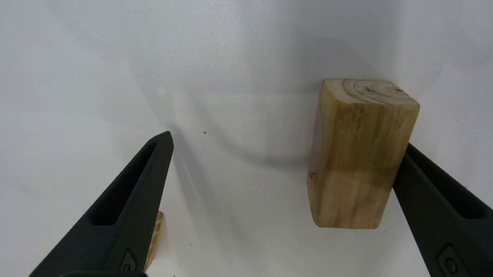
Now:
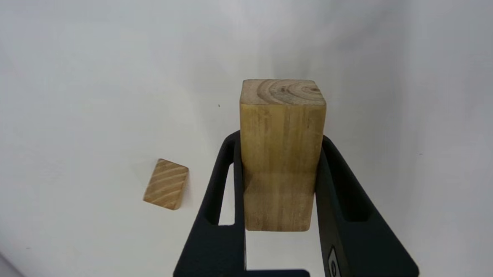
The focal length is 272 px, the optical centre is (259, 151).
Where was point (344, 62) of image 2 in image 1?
[379, 70]
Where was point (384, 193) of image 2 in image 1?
hidden
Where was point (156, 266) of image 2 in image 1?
out of view
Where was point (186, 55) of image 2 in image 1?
[154, 60]
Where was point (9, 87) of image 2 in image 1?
out of view
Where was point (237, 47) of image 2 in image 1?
[229, 49]
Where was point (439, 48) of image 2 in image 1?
out of view
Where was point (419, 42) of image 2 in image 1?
[485, 42]
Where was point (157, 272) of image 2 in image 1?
out of view
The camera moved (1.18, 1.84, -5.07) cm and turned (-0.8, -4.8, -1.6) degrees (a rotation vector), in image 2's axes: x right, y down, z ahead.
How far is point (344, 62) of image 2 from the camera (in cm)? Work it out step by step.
In image 1: (379, 70)
Lens distortion: small
With the camera's turn undone = (379, 70) rotated by (0.8, 4.8, 1.6) degrees = (410, 66)
Shift in x = 410 - 344 = 66 px
Pixels from centre = 410 - 259 = 151 px
Depth = (focal length * move right - pixels from centre * move ahead) / shift = (272 * 1.18 - 151 * (-5.07)) / 66 = (320.96 - (-765.57)) / 66 = 1086.53 / 66 = 16.5 cm
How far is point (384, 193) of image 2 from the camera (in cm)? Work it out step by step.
In image 1: hidden, so can't triangulate
Depth: about 21.2 cm
